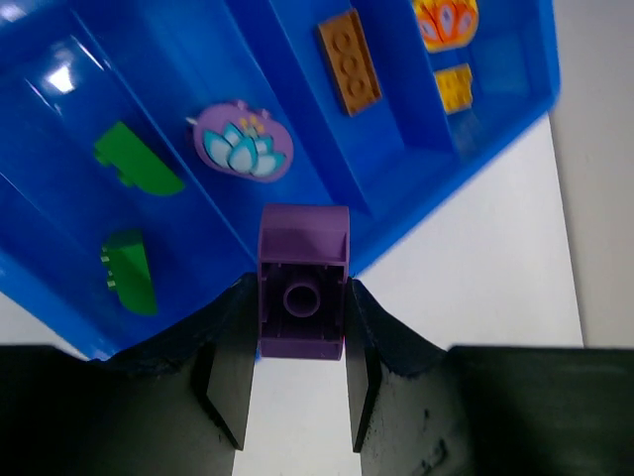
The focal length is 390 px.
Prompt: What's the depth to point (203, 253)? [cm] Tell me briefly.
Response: 27.3 cm.

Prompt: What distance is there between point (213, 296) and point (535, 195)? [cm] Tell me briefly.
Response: I'd say 37.8 cm.

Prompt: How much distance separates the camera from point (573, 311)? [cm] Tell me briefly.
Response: I'd estimate 57.9 cm.

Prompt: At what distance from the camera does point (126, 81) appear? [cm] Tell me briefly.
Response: Looks like 22.1 cm.

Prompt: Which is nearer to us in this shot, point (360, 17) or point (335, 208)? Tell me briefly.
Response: Looks like point (335, 208).

